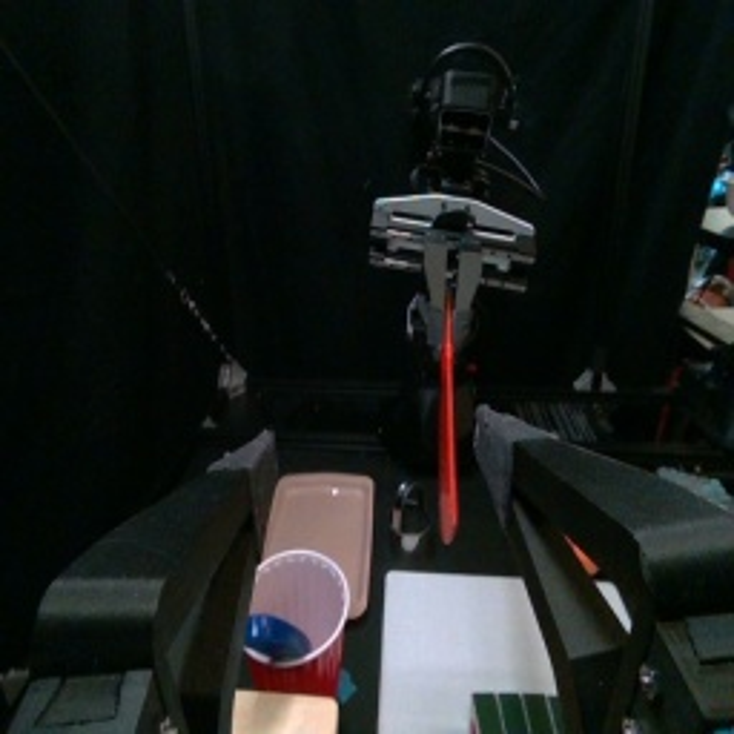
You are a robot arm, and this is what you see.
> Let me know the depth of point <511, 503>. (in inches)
~4.9 in
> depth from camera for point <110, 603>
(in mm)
~70 mm
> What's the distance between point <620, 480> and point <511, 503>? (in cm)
~3.6 cm
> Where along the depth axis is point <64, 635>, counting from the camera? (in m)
~0.068 m
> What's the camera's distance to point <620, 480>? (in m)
~0.092 m
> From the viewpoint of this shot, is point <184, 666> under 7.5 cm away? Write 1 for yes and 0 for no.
0
